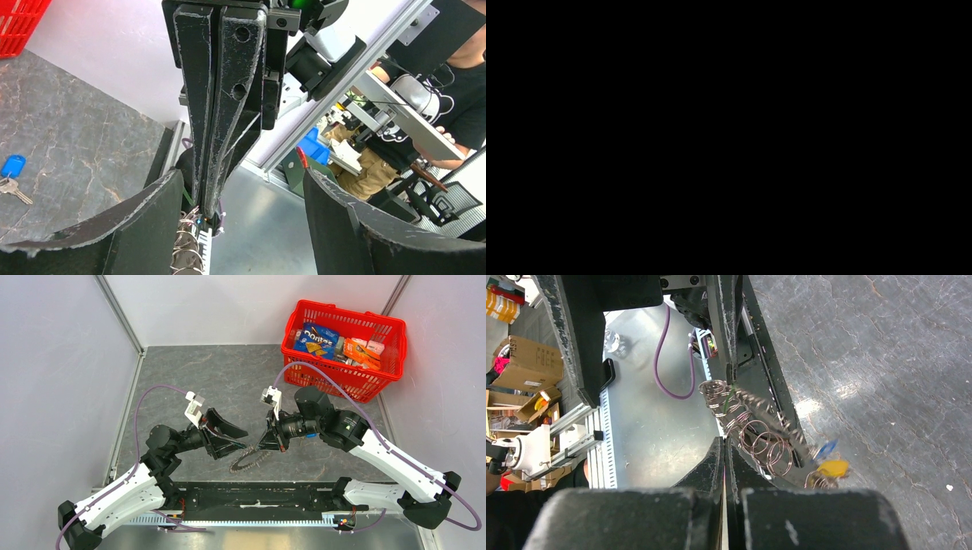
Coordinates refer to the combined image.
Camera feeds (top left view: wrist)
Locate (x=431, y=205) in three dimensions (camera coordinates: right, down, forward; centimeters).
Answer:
(234.3, 84.7, 370.8)

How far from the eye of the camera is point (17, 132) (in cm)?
49.9

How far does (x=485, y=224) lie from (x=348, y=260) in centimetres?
452.9

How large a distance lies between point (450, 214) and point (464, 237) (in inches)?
14.29

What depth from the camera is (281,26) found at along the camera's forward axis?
0.575ft

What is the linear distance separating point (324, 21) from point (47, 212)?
443 mm

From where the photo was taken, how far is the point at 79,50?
0.73 m

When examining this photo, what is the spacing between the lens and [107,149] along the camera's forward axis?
597 mm

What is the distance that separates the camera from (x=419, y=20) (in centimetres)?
82.9

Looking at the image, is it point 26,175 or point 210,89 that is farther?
point 26,175

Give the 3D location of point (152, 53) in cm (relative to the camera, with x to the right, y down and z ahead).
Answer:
(-22.1, -20.5, 73.9)

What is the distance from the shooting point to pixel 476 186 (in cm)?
364.7

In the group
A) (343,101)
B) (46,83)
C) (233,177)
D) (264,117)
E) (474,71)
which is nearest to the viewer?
(264,117)

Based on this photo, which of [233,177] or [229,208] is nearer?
[229,208]

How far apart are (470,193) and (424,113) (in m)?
3.45

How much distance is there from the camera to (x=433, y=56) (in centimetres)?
83.2

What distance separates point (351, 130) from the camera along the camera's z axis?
144.9 centimetres
